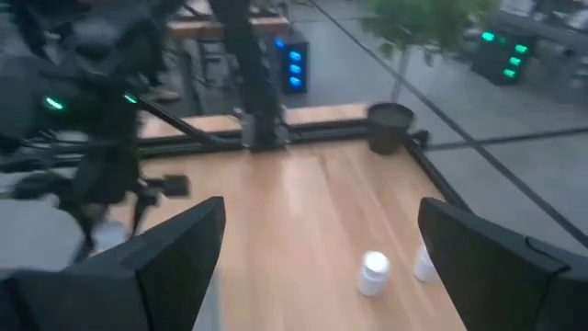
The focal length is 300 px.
Please tell me the depth of the surface at (126,238) as seen from the camera.
a: 82.6 cm
b: 56.0 cm
c: 38.0 cm
Answer: c
Would you say the surface at (316,201) lies more than 100 cm from where the camera is?
a: Yes
b: No
Answer: b
In the actual world, the surface at (126,238) is how far from the surface at (449,115)?
a: 286.1 cm
b: 158.8 cm
Answer: a
Is the surface at (449,115) nearer to the camera than the surface at (513,154), or the other way round?
a: the surface at (449,115)
b: the surface at (513,154)
Answer: b
how far away is the surface at (87,109) from the surface at (513,154)
a: 427.3 cm
b: 267.4 cm
Answer: b
